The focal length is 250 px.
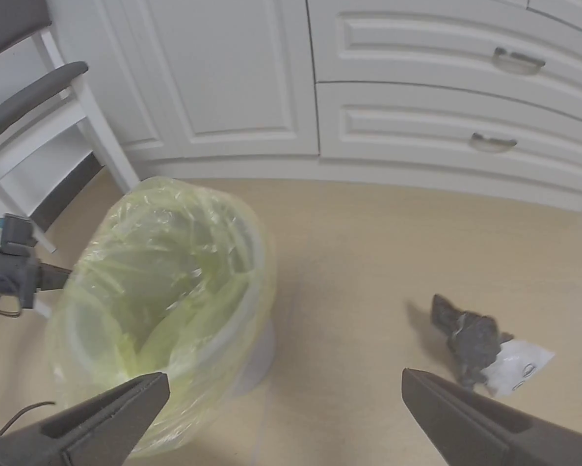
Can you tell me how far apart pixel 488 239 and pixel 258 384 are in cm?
56.1

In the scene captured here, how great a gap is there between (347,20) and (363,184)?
1.268 feet

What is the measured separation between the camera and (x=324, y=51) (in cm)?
42.6

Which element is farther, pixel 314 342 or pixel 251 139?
pixel 251 139

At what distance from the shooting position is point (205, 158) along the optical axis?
69.9cm

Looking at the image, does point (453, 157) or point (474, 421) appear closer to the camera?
point (474, 421)

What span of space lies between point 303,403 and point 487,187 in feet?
2.14

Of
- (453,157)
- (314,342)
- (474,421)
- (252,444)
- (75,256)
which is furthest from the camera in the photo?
(75,256)

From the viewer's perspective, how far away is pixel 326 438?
11.52 inches

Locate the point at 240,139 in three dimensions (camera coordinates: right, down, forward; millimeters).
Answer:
(-128, -240, 625)

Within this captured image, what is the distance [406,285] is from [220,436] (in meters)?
0.41

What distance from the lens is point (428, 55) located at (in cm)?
38.0

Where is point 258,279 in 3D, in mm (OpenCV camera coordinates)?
(-27, 39, 211)

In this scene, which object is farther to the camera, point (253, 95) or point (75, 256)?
point (75, 256)

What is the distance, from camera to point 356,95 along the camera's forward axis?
1.574 feet

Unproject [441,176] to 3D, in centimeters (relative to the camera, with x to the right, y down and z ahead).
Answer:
(37.3, -14.3, 57.5)

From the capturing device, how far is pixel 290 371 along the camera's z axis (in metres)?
0.37

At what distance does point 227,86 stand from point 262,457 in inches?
27.59

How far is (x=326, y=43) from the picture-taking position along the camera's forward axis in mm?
414

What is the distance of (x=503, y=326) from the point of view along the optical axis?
360 mm

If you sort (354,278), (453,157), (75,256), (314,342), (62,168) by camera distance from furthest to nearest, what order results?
1. (62,168)
2. (75,256)
3. (453,157)
4. (354,278)
5. (314,342)

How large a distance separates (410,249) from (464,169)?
0.848 ft

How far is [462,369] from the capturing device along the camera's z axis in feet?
0.93
